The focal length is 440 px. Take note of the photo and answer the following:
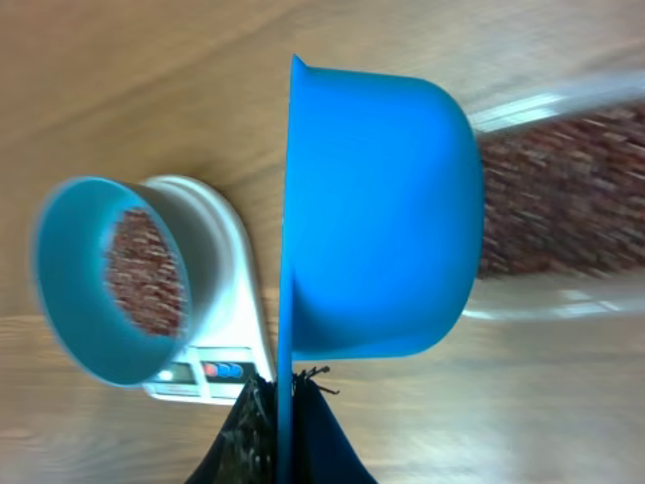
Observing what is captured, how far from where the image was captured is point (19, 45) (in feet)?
1.515

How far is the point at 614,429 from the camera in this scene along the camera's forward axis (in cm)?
30.5

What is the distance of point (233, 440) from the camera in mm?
64

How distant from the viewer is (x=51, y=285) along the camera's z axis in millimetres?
363

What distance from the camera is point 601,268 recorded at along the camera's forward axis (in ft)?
0.854

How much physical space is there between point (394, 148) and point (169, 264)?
287 millimetres

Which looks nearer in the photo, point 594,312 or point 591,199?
point 591,199

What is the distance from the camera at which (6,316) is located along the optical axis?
1.799ft

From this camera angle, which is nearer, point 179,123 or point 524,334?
point 524,334

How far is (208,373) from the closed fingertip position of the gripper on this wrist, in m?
0.341

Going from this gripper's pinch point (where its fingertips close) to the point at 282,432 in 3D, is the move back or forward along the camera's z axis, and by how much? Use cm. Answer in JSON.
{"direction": "back", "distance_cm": 2.4}

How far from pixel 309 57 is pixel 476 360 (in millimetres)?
265

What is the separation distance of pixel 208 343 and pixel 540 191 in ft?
0.970

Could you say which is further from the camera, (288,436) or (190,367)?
(190,367)

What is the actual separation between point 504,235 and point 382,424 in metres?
0.189

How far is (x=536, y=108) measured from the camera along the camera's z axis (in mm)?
276

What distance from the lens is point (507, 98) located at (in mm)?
295

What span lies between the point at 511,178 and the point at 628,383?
15.7cm

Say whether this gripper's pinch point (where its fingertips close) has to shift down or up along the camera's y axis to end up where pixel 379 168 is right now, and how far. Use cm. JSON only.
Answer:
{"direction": "up", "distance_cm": 5.1}

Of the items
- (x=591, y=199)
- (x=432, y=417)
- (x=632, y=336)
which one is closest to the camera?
(x=591, y=199)

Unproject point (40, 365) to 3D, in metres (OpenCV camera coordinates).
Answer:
(-0.364, 0.159, 0.537)

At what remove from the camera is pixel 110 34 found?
16.16 inches

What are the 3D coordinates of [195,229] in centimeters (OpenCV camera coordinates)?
(-9.8, -1.0, 33.0)

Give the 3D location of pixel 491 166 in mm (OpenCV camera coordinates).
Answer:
(106, -48, 281)

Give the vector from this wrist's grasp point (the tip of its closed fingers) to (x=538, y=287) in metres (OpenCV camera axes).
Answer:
(0.142, -0.006, 0.188)

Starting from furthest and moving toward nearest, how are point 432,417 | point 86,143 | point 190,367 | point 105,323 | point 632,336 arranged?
point 86,143 > point 190,367 > point 105,323 > point 432,417 > point 632,336

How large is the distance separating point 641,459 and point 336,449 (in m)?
0.338
